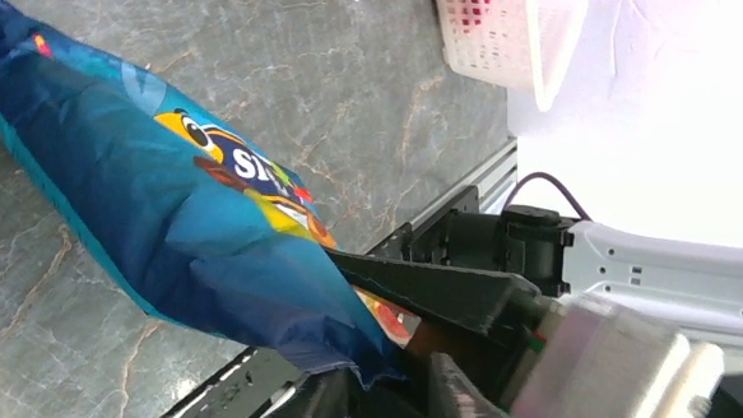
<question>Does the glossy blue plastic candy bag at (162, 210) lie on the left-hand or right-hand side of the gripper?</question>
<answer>left</answer>
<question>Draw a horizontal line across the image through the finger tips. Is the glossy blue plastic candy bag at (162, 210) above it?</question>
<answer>yes</answer>
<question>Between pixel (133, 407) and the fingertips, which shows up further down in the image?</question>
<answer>pixel (133, 407)</answer>
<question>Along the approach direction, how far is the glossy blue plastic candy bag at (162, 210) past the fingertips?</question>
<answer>4.1 cm</answer>
